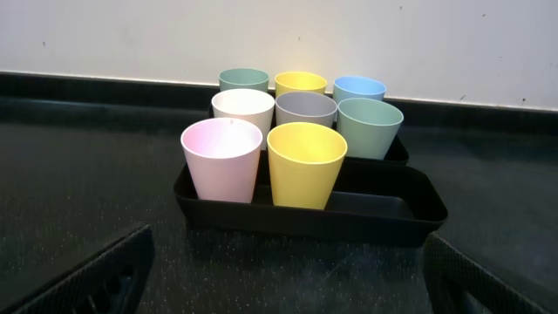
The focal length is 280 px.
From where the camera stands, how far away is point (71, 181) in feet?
1.13

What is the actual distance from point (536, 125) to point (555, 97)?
0.162 ft

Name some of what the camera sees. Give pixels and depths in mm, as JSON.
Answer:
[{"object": "pink cup", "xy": [221, 160], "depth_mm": 241}]

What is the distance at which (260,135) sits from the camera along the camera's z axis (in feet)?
0.89

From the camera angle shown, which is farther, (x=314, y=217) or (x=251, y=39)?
(x=251, y=39)

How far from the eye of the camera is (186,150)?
249mm

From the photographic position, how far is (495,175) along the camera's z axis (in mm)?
396

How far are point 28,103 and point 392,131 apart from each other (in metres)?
0.63

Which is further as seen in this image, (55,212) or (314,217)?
(55,212)

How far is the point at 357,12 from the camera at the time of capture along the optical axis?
0.42 meters

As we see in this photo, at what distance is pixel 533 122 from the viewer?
0.47 metres

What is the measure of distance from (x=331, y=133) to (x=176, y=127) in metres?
0.29

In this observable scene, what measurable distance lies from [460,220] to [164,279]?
319 mm

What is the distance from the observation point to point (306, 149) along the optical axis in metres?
0.30

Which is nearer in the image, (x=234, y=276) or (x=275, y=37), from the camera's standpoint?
(x=234, y=276)

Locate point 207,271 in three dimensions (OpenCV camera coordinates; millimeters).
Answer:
(-58, 101, 250)

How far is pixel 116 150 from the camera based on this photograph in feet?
1.33

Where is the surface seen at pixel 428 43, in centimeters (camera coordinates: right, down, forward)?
(23.9, -17.6, 43.1)
